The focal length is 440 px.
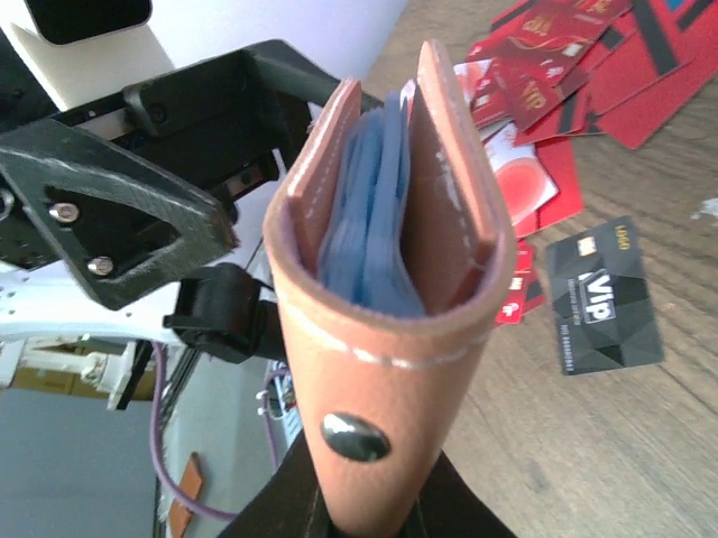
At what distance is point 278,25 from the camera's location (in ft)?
1.971

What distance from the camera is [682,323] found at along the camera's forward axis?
8.29 inches

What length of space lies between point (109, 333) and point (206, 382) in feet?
1.249

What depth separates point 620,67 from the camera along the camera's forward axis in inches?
10.95

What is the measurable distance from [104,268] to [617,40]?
0.330m

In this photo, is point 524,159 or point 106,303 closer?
point 106,303

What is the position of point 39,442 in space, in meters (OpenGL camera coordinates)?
(-2.035, -1.113, -2.780)

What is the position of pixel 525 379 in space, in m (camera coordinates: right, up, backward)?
(0.104, -0.068, -0.270)

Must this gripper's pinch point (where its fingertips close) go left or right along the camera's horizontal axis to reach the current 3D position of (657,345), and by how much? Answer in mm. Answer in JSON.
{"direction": "right", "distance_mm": 149}

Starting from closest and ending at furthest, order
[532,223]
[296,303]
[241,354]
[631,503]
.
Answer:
[296,303], [631,503], [532,223], [241,354]

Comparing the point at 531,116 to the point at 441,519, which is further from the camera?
the point at 531,116

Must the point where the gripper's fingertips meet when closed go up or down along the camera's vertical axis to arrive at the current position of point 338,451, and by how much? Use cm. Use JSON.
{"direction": "up", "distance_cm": 1.6}

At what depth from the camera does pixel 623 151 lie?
26.3 cm

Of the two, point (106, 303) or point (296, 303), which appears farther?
point (106, 303)

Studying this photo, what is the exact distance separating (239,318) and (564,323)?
28.7cm

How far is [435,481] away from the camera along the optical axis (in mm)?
60

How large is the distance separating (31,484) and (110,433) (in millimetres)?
485

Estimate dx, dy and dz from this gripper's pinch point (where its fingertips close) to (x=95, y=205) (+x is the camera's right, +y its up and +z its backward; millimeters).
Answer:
(-87, 55, -46)

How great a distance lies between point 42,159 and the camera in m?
0.124

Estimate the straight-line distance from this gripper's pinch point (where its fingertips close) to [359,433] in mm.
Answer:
58

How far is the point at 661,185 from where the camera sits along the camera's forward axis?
238 millimetres

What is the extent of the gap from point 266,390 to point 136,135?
16.89 inches

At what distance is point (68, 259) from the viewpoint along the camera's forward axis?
147mm

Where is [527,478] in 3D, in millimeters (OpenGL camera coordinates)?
(98, -120, -249)

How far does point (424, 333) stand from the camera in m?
0.033

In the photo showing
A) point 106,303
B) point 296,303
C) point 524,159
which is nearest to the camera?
point 296,303

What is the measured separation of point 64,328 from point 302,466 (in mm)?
438
